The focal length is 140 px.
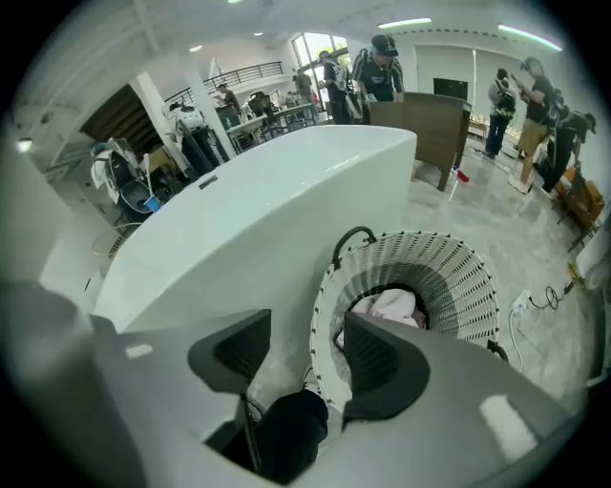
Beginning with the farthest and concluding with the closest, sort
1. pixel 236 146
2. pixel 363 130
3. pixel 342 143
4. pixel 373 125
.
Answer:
pixel 236 146, pixel 373 125, pixel 363 130, pixel 342 143

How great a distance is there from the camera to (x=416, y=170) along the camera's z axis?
3.821 feet

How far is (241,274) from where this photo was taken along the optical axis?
0.235 metres

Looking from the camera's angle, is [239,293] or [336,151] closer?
[239,293]

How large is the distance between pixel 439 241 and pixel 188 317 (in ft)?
1.948

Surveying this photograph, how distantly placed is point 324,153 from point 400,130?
0.365m

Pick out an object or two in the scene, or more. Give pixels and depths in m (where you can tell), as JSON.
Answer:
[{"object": "crumpled pink cloth", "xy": [393, 307], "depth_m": 0.379}, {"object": "dark trouser leg", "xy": [286, 434]}]

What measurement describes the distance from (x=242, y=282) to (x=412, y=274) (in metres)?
0.490

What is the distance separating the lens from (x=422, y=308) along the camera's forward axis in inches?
16.51

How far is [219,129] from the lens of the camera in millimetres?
1800

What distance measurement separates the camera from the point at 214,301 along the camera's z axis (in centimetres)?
22.7

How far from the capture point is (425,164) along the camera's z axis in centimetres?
121.3

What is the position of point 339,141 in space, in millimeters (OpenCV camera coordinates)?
(93, -304, 384)

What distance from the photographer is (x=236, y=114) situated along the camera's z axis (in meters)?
1.968

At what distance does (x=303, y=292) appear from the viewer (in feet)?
1.244

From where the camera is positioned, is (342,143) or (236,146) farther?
(236,146)

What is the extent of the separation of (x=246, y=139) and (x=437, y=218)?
3.347m

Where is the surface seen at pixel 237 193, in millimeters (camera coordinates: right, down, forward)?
(-162, -107, 297)
